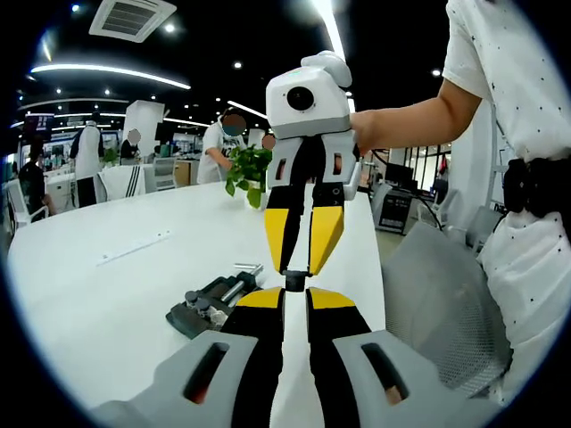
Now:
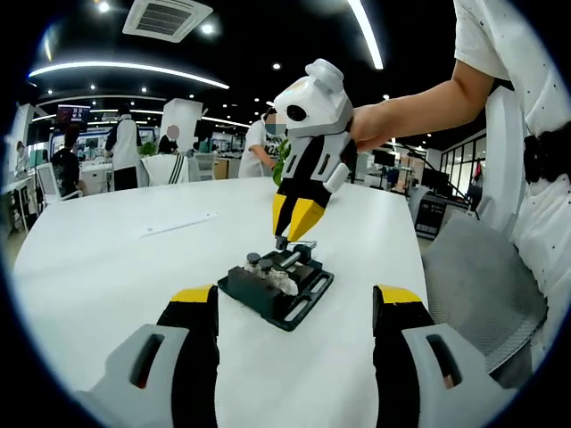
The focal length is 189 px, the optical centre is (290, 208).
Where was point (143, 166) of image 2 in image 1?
[100, 180]
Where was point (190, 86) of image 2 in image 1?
[152, 87]
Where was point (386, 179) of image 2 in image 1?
hidden
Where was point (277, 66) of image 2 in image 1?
[238, 65]
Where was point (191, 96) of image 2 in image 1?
[153, 98]
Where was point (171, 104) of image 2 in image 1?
[134, 106]
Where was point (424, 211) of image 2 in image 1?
[388, 206]
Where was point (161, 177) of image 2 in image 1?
[118, 191]
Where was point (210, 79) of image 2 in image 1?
[171, 80]
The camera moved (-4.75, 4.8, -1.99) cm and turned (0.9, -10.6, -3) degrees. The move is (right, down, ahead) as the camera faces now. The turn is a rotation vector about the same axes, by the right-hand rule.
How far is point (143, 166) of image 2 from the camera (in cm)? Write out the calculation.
Same point in image 1: (100, 180)
Lens distortion: too large to triangulate
Depth: about 79.4 cm
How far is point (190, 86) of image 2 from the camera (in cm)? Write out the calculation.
Same point in image 1: (152, 87)
Lens distortion: too large to triangulate
Depth: about 313.5 cm
